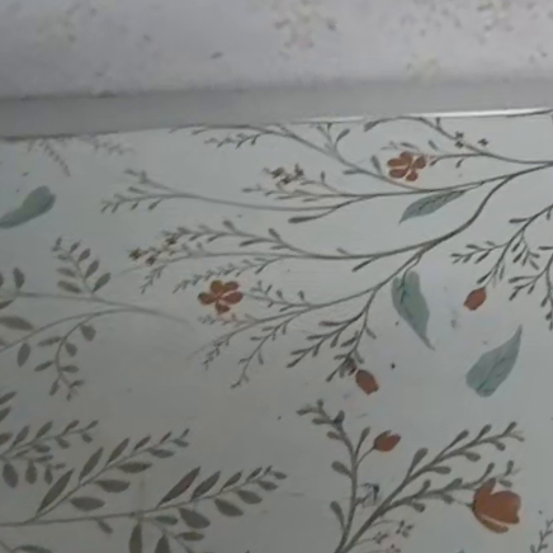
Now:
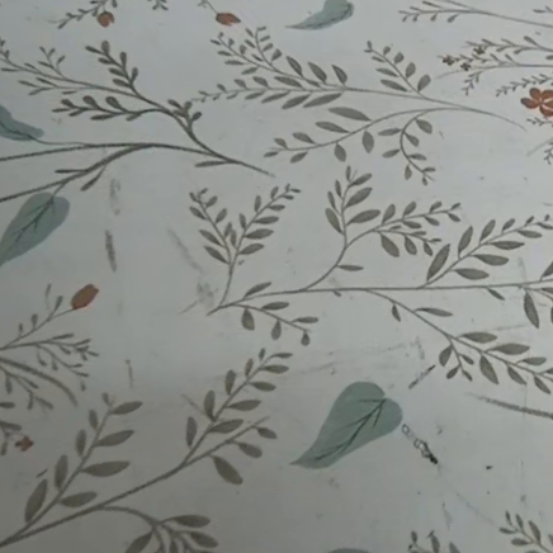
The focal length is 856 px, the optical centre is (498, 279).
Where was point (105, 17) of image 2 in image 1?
out of view
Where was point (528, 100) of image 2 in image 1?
[206, 295]
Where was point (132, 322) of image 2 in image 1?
out of view
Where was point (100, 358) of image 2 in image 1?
out of view
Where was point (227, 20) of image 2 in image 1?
out of view
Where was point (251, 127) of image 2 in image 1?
out of view
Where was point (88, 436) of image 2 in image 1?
out of view
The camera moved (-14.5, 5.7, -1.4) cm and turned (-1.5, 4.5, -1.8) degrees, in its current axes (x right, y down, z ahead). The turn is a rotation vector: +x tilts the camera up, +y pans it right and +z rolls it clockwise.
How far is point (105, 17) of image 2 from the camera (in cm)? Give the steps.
Match in image 1: out of view, so can't triangulate
Depth by eye ≈ 32.3 cm
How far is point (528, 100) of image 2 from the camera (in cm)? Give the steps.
Match in image 1: (206, 295)
Lens distortion: small, but non-square pixels can throw off triangulation
Depth by eye ≈ 32.5 cm
